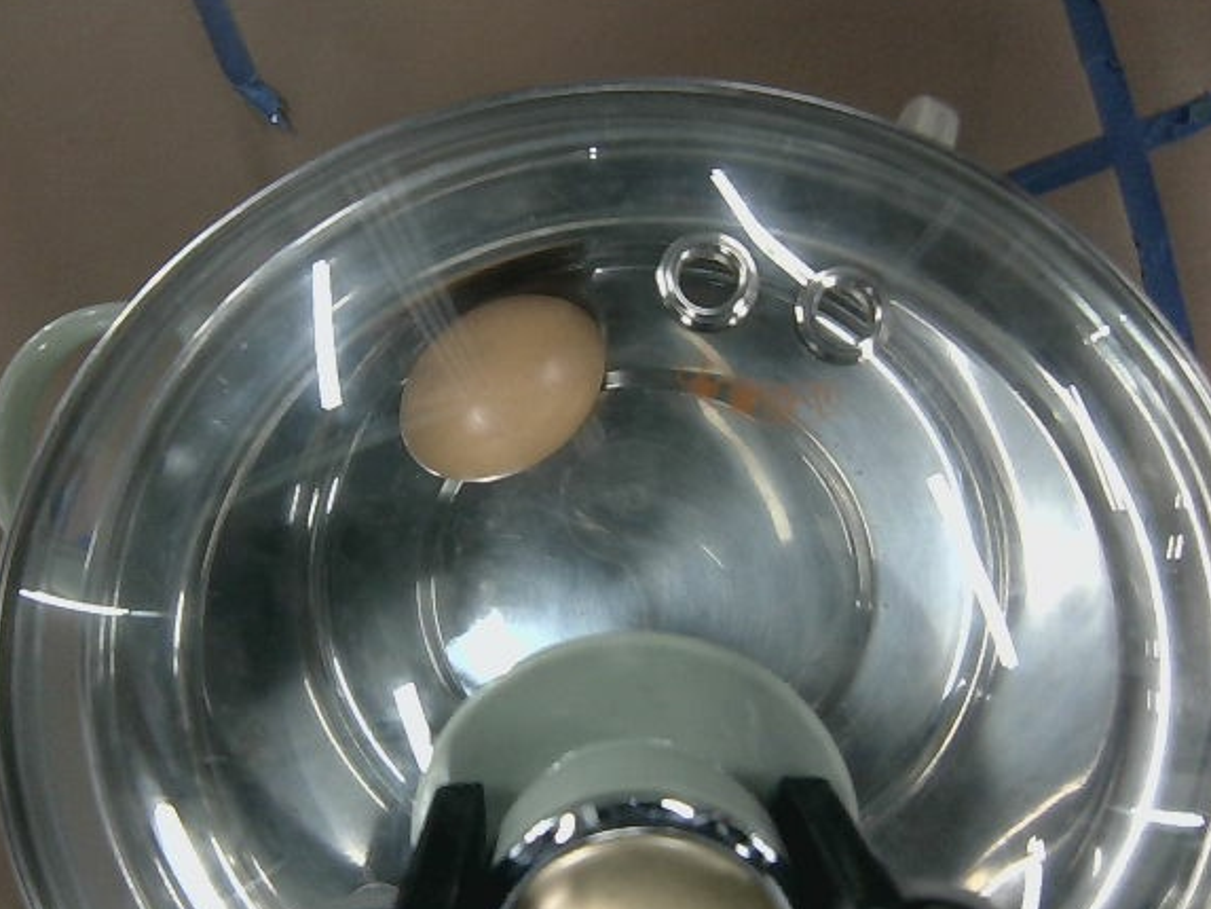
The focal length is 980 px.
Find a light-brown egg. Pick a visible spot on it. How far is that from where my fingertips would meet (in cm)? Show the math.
Where the fingertips would meet: at (630, 841), depth ≈ 16.0 cm
Light-brown egg: at (501, 390), depth ≈ 24.9 cm
Forward = object depth - fingertip depth = 24.9 - 16.0 = 8.9 cm
Right of the fingertips ≈ -2.7 cm
Down from the fingertips ≈ -8.1 cm
Straight-line distance = √(forward² + right² + down²) = √(8.9² + (-2.7)² + (-8.1)²) = 12.3 cm
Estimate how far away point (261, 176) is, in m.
0.31
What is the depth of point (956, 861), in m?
0.25
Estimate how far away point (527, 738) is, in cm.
16.2
